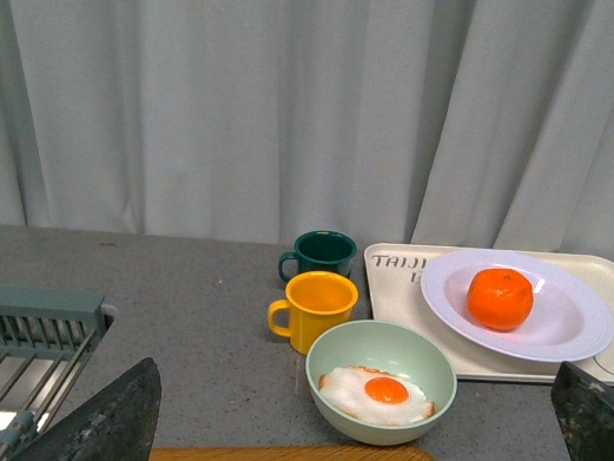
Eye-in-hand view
If one were laid flat on top of the other, which could completely hide the other from above, the pale green bowl located at (378, 344) or the orange located at (500, 294)?
the pale green bowl
Claim one: the pale green bowl located at (378, 344) is longer than the orange located at (500, 294). Claim two: the pale green bowl located at (378, 344) is shorter than the orange located at (500, 294). Which one can be accepted, claim two or claim one?
claim one
